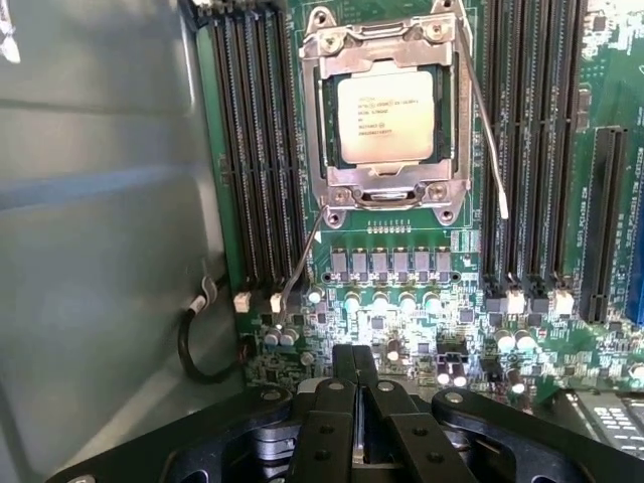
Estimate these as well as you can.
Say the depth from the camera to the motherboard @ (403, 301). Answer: 20.3 cm
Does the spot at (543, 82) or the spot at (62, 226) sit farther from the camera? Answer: The spot at (543, 82)
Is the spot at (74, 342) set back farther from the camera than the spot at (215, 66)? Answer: No
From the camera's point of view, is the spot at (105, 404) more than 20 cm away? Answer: No
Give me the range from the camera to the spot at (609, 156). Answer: 16.6 cm
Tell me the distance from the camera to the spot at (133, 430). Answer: 15.3 cm
